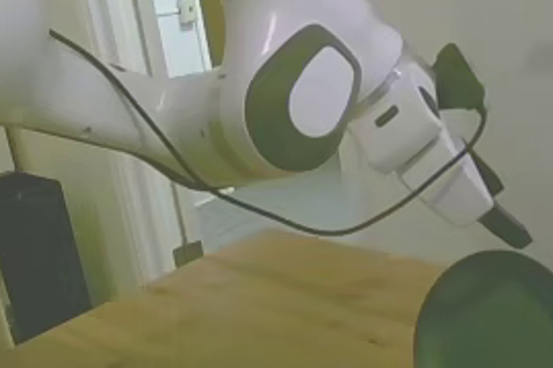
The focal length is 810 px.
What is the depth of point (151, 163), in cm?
64.8
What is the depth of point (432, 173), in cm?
62.8
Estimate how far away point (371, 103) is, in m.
0.65
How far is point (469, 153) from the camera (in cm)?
78.7
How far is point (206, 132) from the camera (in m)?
0.59
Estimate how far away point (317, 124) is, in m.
0.57
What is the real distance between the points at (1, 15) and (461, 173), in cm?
34.3
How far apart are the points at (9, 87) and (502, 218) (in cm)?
41.9
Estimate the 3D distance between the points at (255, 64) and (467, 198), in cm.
19.8
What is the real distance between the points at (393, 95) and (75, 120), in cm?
23.9
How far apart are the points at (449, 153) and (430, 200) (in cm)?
4.2
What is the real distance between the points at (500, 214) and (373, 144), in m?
0.15
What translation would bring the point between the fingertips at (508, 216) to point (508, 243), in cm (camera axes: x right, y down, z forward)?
-0.7, 2.0, -4.8
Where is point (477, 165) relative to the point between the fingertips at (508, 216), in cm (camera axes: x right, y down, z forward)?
-2.9, -5.0, 1.3
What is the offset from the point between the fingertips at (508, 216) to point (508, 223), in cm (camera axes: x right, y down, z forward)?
-1.0, -0.1, -6.5
